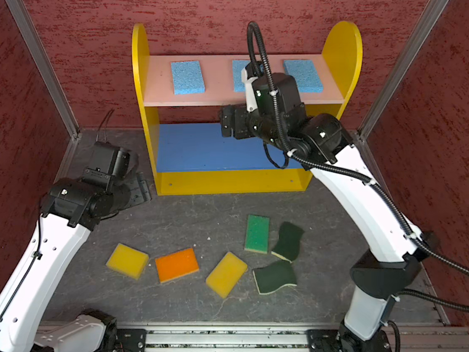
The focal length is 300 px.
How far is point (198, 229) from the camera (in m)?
0.967
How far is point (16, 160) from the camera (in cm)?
90.4
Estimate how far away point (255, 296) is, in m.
0.840
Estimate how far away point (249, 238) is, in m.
0.933
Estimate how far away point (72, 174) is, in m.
1.119
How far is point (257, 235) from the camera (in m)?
0.934
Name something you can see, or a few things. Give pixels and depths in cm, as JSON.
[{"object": "orange sponge", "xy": [170, 267], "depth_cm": 87.5}, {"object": "yellow sponge", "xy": [224, 279], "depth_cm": 85.5}, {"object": "green yellow scrub sponge", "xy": [257, 233], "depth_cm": 93.7}]
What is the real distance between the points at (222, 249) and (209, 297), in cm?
14.2
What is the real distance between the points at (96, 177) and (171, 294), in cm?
48.4
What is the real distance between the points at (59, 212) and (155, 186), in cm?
55.6
